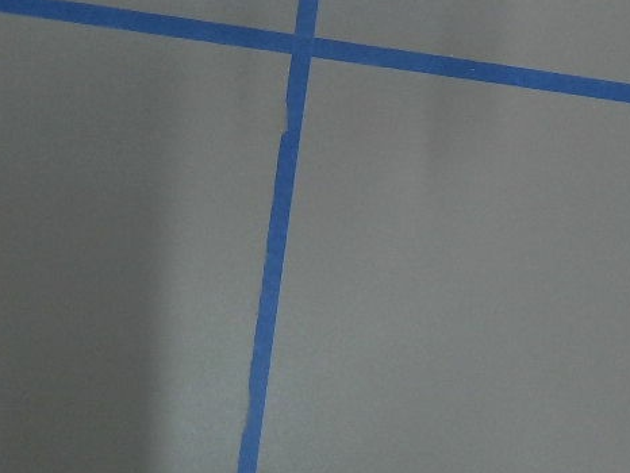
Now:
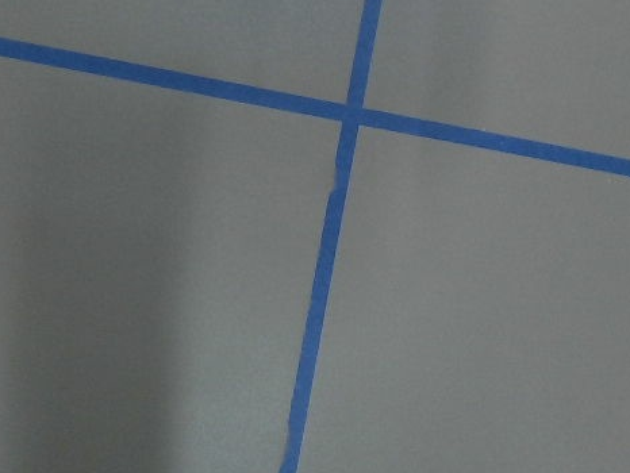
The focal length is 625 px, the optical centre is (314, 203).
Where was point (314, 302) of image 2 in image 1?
[270, 255]
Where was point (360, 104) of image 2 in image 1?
[310, 33]
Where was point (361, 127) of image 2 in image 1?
[313, 59]
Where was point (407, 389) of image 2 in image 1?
[377, 346]
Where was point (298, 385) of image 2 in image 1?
[257, 346]
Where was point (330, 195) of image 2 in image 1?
[282, 137]
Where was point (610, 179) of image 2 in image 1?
[594, 106]
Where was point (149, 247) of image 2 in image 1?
[84, 204]
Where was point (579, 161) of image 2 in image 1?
[559, 88]
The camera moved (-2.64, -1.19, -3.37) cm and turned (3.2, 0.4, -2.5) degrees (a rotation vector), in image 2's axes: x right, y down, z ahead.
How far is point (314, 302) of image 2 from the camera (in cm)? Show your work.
In image 1: (270, 255)
Lens distortion: small
Corrected for the turn = (270, 255) rotated by (-3.2, -0.4, 2.5) degrees = (262, 288)
Disparity in x = 262 - 314 = -52 px
Pixels from centre = 262 - 314 = -52 px
Depth = (focal length · move right - pixels from centre · move ahead) / disparity = (625 · (-2.64) - (-52) · (-3.37)) / (-52) = (-1650 - 175.24) / (-52) = -1825.24 / (-52) = 35.1 cm
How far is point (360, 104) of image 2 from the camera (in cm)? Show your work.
In image 1: (310, 33)
Lens distortion: small
Corrected for the turn = (310, 33) rotated by (-3.2, -0.4, 2.5) degrees = (312, 70)
Disparity in x = 312 - 360 = -48 px
Pixels from centre = 312 - 314 = -2 px
Depth = (focal length · move right - pixels from centre · move ahead) / disparity = (625 · (-2.64) - (-2) · (-3.37)) / (-48) = (-1650 - 6.74) / (-48) = -1656.74 / (-48) = 34.5 cm
